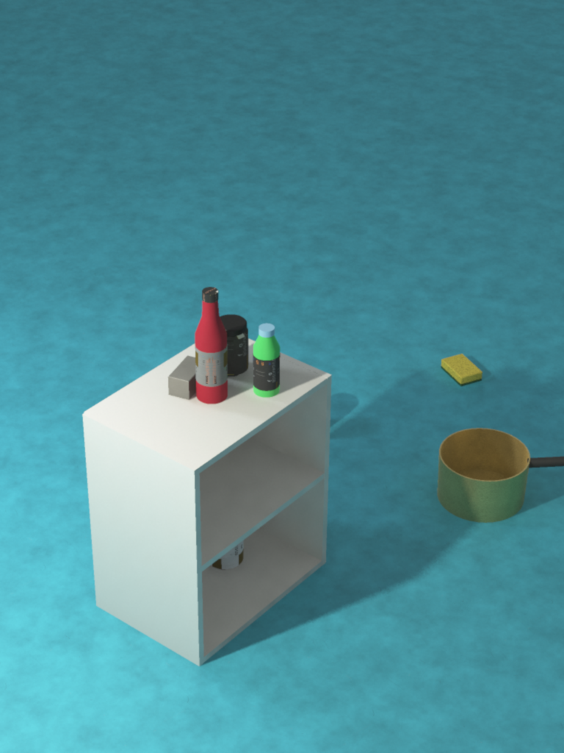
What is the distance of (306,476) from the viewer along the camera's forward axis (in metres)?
3.24

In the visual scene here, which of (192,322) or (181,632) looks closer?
(181,632)

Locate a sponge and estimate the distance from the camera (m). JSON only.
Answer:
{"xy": [461, 370], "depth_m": 3.971}

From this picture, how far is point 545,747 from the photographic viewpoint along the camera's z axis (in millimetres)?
2953

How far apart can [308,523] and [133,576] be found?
415 millimetres

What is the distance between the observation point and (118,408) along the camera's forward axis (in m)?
3.03

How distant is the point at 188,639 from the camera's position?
310.7 centimetres

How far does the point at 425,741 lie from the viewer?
116.63 inches

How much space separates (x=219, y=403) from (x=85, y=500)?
0.65 metres

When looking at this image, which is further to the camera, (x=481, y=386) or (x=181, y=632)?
(x=481, y=386)

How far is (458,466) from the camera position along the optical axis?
3.65 m

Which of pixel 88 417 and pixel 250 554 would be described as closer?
pixel 88 417

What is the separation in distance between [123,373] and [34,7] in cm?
261.5

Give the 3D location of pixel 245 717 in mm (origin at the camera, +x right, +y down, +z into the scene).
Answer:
(-68, 641, 3010)

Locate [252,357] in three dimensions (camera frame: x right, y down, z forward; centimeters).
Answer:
(-5.8, -3.9, 318.2)

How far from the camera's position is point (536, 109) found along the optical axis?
537.2 centimetres

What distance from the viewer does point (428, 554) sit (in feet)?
11.21

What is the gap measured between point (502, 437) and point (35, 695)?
47.53 inches
